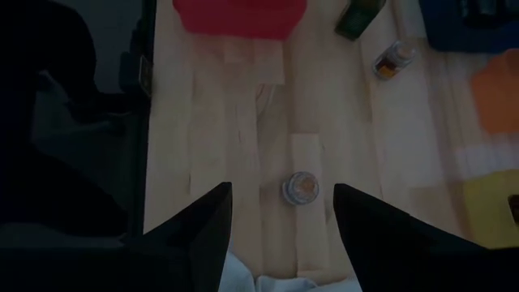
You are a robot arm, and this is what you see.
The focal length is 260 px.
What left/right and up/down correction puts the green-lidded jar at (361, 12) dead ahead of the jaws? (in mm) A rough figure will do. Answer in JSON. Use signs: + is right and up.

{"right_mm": 138, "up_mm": 107}

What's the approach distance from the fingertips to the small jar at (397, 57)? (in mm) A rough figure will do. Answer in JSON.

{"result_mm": 314}

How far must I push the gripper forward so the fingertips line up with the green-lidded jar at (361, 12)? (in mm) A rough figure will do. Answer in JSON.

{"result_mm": 338}

